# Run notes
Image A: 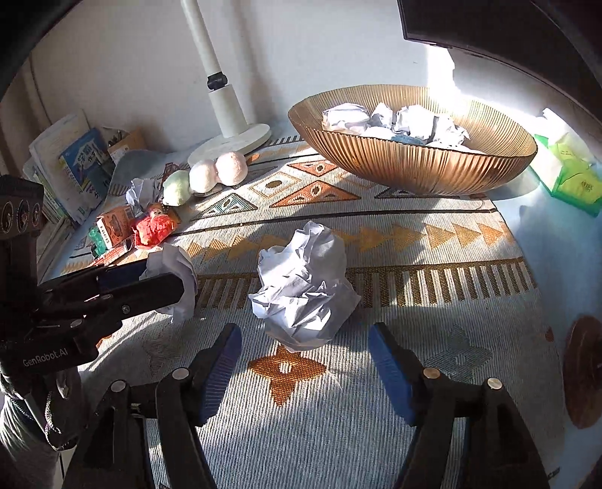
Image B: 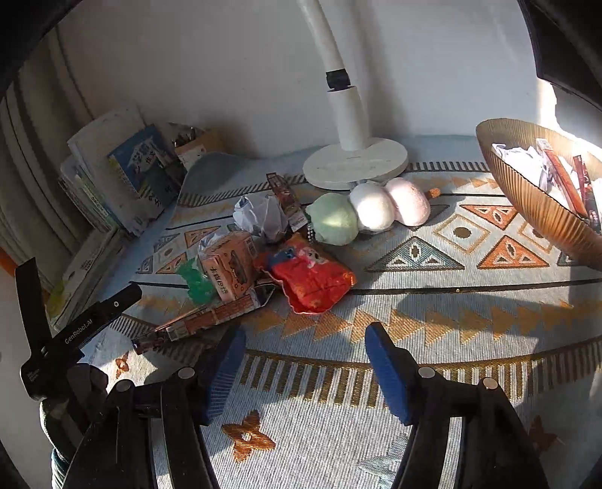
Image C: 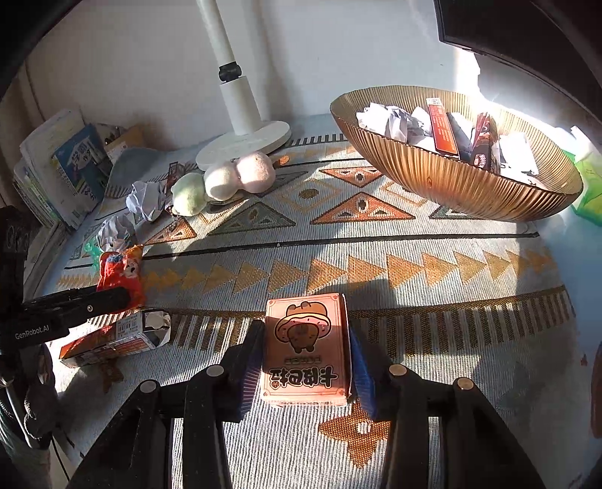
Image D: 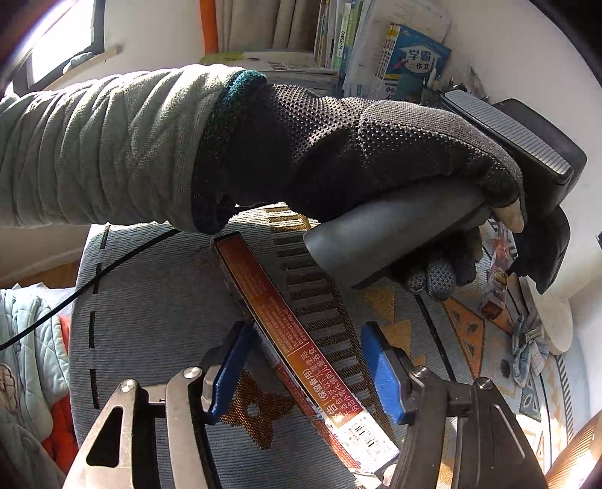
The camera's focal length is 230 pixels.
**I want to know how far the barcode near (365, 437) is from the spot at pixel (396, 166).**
10.8 centimetres.

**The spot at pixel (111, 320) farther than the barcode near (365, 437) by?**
2.9 centimetres.

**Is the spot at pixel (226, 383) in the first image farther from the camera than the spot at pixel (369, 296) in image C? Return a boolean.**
False

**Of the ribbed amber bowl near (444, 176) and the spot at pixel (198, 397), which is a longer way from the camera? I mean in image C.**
The ribbed amber bowl near (444, 176).

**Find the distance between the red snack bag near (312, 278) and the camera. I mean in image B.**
17.2 centimetres.

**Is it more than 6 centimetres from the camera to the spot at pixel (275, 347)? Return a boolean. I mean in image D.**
True

